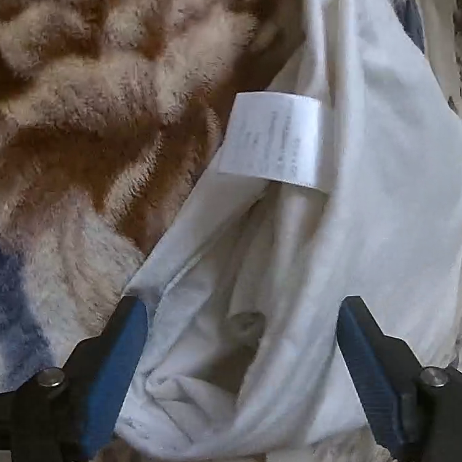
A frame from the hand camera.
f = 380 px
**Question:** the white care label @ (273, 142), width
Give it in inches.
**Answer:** Approximately 1.2 in

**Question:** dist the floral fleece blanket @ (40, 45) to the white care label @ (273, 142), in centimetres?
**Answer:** Approximately 7.1 cm

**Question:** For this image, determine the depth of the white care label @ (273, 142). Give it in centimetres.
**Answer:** Approximately 10.9 cm

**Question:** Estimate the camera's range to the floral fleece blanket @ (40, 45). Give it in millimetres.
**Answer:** Approximately 79 mm

